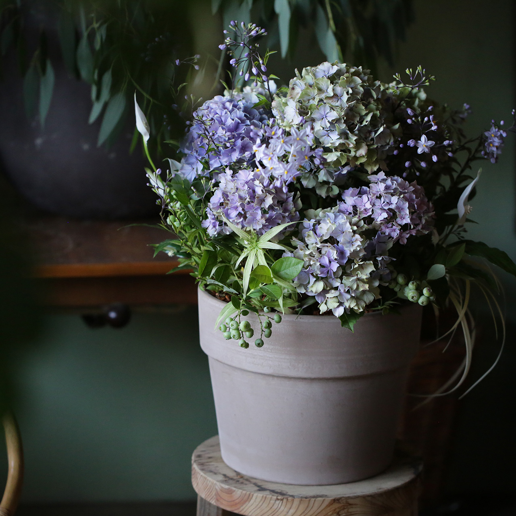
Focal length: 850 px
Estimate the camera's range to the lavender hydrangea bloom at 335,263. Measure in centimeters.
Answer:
94.2 centimeters
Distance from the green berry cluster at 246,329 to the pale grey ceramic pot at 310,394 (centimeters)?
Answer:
13.0 centimeters
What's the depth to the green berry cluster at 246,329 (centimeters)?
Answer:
95.0 centimeters
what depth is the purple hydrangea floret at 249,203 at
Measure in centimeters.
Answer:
95.0 centimeters
